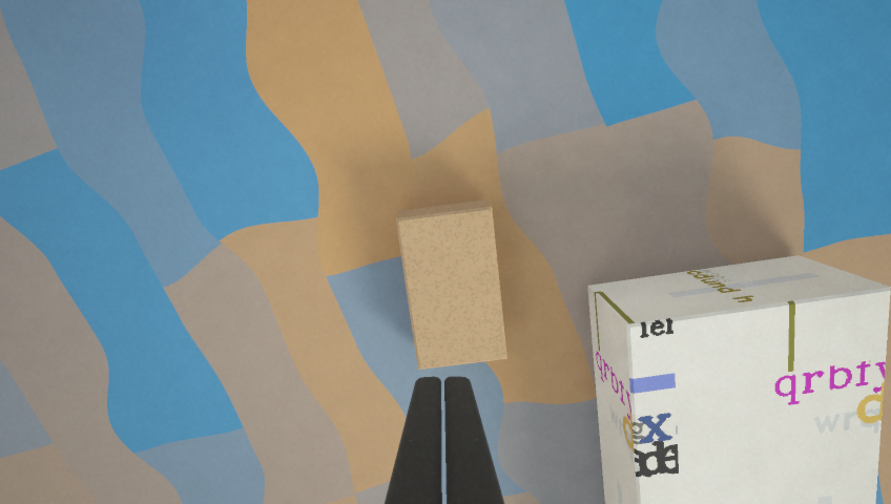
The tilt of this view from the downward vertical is 14 degrees.
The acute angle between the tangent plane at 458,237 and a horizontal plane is 0 degrees.
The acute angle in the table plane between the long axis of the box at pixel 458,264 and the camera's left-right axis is 83 degrees.
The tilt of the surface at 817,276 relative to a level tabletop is 90 degrees.
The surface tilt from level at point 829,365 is 0 degrees.
